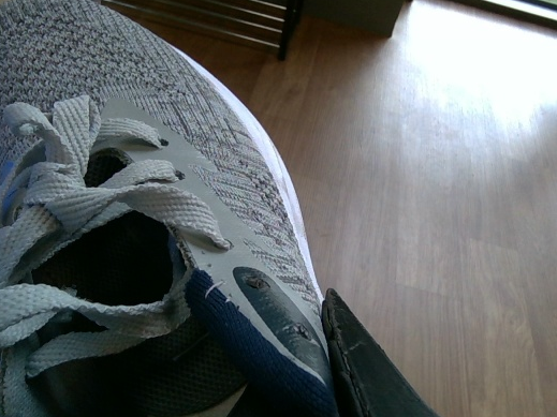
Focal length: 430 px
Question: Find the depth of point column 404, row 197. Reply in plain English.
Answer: 79.7 cm or so.

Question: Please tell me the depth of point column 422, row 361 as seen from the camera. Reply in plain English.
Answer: Roughly 61.2 cm.

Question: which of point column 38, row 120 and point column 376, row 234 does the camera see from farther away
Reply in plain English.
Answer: Looks like point column 376, row 234.

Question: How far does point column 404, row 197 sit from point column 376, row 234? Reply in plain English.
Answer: It comes to 11.1 cm.

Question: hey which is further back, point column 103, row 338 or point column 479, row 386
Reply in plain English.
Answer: Point column 479, row 386 is deeper.

